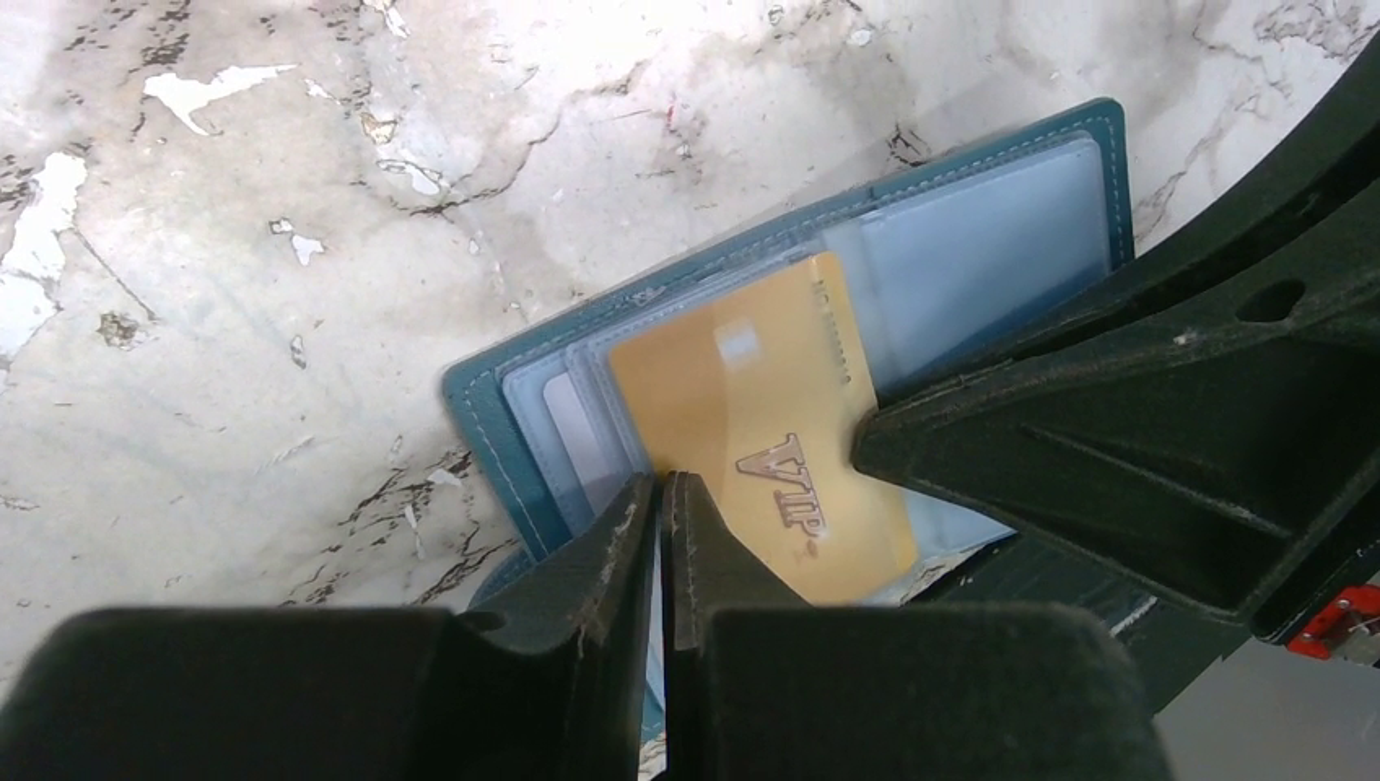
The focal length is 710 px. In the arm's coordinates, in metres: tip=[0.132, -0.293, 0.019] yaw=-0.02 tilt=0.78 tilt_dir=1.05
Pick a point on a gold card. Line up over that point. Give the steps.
Gold card: pixel (744, 381)
Spot straight below the gripper: (642, 472)
Gap right in the picture ≈ 0.019 m
Gap up in the picture ≈ 0.022 m
Picture right, in the arm's axes = (cos(yaw), sin(yaw)) = (cos(-0.02), sin(-0.02)) = (1.000, -0.020)
Picture up, in the arm's axes = (-sin(yaw), cos(yaw)) = (0.020, 1.000)
Move = gap right × picture right + gap up × picture up = 0.019 × (1.000, -0.020) + 0.022 × (0.020, 1.000) = (0.019, 0.022) m
New position = tip + move = (0.132, -0.293) + (0.019, 0.022) = (0.151, -0.271) m
Distance to move = √(0.019² + 0.022²) = 0.029 m
Lined up already (within 0.02 m)? 0.029 ≥ 0.02, so no
